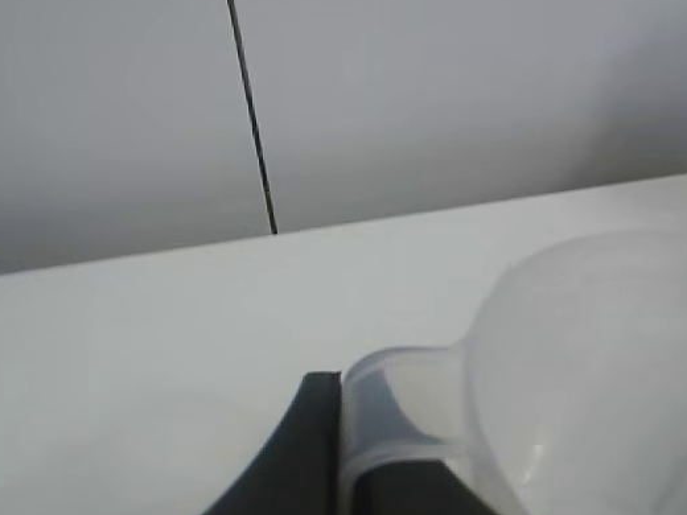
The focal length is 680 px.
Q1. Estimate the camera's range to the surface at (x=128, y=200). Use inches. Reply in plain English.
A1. I'd estimate 17.9 in.

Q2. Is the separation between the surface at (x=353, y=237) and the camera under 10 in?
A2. no

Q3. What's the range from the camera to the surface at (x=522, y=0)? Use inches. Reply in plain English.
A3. 16.4 in or so.

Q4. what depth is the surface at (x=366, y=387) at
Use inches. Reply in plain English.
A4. 4.4 in, roughly.

